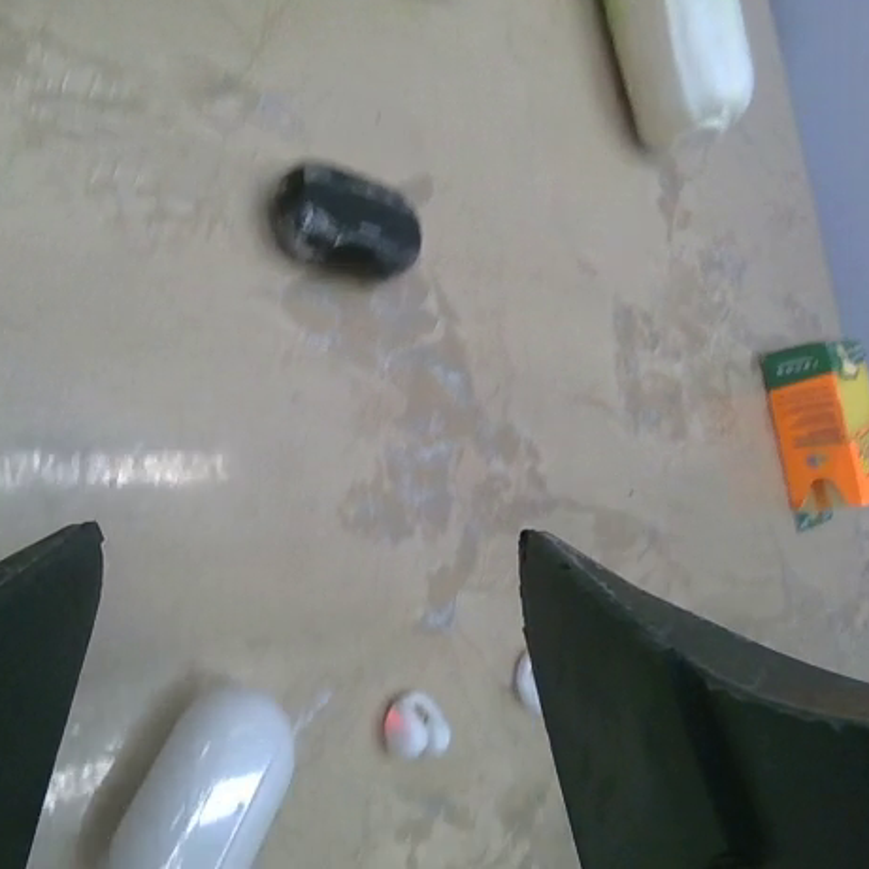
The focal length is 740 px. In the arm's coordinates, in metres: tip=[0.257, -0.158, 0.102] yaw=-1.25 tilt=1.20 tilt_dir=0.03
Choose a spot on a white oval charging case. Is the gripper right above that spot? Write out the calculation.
White oval charging case: at (208, 802)
Spot straight below the gripper: (127, 569)
Error right in the image ≈ 0.019 m
Error up in the image ≈ -0.062 m
Image right, in the arm's axes = (cos(yaw), sin(yaw)) = (cos(-1.25), sin(-1.25)) = (0.315, -0.949)
Image up, in the arm's axes = (-sin(yaw), cos(yaw)) = (0.949, 0.315)
Move = error right × image right + error up × image up = 0.019 × (0.315, -0.949) + (-0.062) × (0.949, 0.315) = (-0.053, -0.038) m
New position = tip + move = (0.257, -0.158) + (-0.053, -0.038) = (0.204, -0.196) m
Distance to move = √((-0.053)² + (-0.038)²) = 0.065 m
Lined up (within 0.02 m)? 0.065 ≥ 0.02, so no
